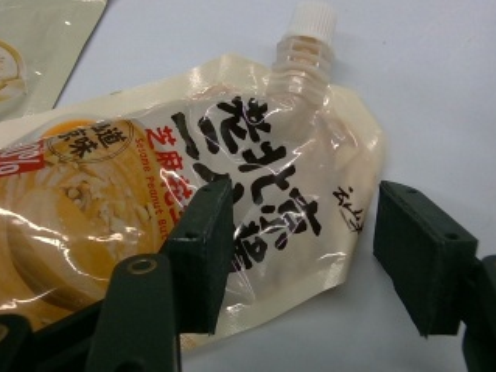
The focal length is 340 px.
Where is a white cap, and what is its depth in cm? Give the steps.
Pixel: (314, 16)
Edges: (292, 16), (335, 27)
Apparent span = √((335 − 292)² + (27 − 16)²) = 44 px
Real span ≈ 1.9 cm
Distance from the camera = focal length × real span ÷ apparent span = 340 × 1.9 ÷ 44 = 14.7 cm
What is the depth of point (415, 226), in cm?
7.5
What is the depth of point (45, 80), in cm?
13.5
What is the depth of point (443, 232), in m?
0.069
